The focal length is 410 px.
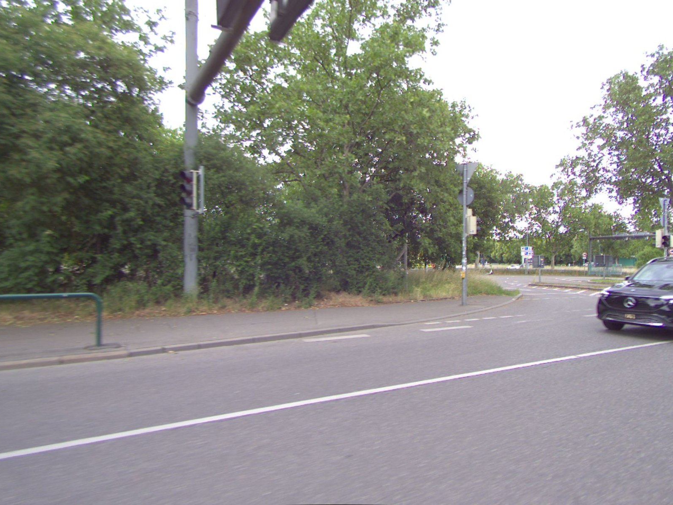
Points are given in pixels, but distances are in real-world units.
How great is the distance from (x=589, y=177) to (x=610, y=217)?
121 feet

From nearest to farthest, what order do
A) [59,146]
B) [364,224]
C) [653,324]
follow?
[59,146] → [653,324] → [364,224]

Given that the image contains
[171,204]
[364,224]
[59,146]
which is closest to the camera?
[59,146]

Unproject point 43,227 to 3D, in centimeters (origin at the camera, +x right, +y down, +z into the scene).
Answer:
(-652, -52, 927)

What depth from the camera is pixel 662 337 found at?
814 centimetres

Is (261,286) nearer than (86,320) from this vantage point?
No

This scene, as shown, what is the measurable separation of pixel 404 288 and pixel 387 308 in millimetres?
3639

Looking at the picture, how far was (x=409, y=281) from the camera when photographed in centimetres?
1785

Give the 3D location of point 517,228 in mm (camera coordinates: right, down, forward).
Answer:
(26562, -3403, 60541)

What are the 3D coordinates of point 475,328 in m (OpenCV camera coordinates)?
(3.08, 1.63, 9.16)

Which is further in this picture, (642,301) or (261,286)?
(261,286)

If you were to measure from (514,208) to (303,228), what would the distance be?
176ft

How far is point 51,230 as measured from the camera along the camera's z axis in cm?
975

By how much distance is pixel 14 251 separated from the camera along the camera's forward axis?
9.10m

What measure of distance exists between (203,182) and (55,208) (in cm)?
341

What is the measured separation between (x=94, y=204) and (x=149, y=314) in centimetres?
300

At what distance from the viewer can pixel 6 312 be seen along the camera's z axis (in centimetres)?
869

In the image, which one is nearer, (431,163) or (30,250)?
(30,250)

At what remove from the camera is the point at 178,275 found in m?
11.6

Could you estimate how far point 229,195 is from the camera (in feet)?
35.8

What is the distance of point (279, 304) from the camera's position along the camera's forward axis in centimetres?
1148

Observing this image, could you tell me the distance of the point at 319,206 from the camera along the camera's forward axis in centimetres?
1290

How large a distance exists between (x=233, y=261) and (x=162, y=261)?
1.80 m
